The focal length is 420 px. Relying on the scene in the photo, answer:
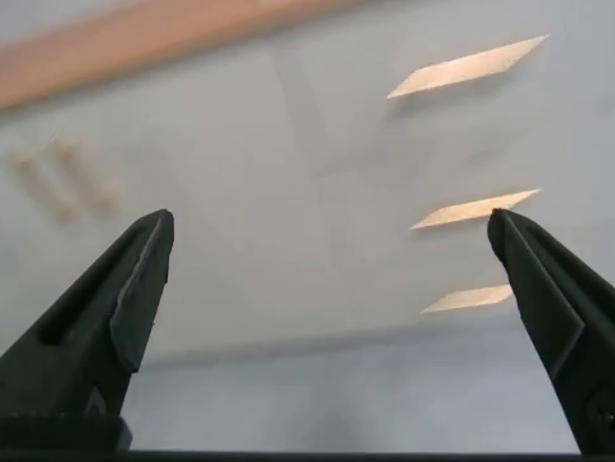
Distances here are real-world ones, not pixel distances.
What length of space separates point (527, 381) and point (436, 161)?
0.512 meters

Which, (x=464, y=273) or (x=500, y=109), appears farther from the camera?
(x=464, y=273)

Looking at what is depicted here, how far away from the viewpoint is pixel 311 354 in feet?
3.292

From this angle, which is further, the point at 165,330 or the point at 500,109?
the point at 165,330

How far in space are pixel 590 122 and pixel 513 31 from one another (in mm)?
175

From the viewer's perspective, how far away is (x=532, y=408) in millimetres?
785

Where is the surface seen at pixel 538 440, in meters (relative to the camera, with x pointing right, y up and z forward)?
(0.406, -0.369, 0.744)

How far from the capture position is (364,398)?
0.895 meters

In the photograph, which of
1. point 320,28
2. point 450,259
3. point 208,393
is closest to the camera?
point 320,28

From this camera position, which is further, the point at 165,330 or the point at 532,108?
the point at 165,330

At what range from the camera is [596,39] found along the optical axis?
480mm

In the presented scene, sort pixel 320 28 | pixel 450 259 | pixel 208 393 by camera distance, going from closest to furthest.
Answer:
pixel 320 28
pixel 450 259
pixel 208 393

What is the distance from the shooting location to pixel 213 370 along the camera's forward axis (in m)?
1.051

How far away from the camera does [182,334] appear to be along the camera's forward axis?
94.0cm

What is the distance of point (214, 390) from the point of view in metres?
1.010

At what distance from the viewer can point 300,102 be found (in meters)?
0.546

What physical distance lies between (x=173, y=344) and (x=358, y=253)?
511 mm

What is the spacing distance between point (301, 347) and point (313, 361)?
0.049 meters

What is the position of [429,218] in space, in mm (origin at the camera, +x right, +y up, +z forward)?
(193, 19, 672)

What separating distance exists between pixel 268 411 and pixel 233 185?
1.812 ft

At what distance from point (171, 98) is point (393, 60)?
287mm

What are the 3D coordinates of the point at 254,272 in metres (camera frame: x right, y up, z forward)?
(-0.099, -0.078, 0.787)

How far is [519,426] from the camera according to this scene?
770 millimetres
